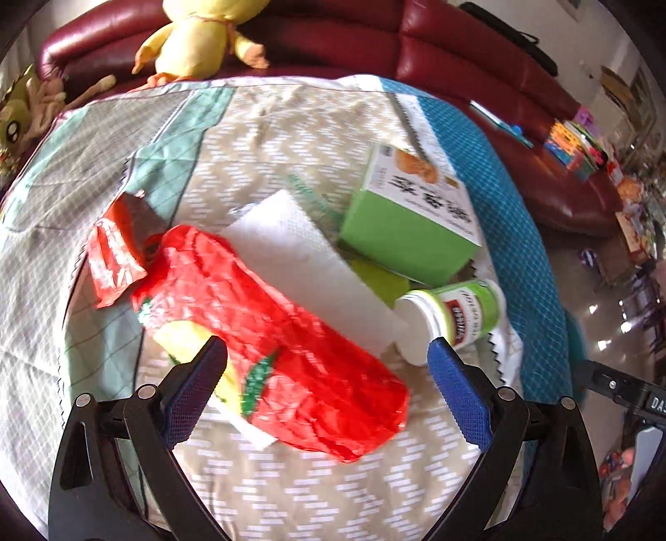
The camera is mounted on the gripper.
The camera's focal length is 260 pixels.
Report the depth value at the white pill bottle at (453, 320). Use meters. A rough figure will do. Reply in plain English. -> From the viewpoint of this photo, the white pill bottle at (453, 320) is 0.15 meters away.
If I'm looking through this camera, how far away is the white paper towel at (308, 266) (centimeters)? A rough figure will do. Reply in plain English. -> In this image, the depth of the white paper towel at (308, 266) is roughly 17 centimeters.
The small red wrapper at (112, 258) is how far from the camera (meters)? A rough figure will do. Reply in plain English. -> The range from the camera to the small red wrapper at (112, 258) is 0.13 meters.
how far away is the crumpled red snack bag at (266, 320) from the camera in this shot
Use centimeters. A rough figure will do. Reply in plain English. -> From the lens, the crumpled red snack bag at (266, 320) is about 13 centimeters away.
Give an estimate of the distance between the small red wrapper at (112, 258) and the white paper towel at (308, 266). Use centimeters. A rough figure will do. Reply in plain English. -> A straight line from the small red wrapper at (112, 258) to the white paper towel at (308, 266) would be 14 centimeters long.
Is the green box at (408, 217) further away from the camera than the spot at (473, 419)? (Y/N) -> Y
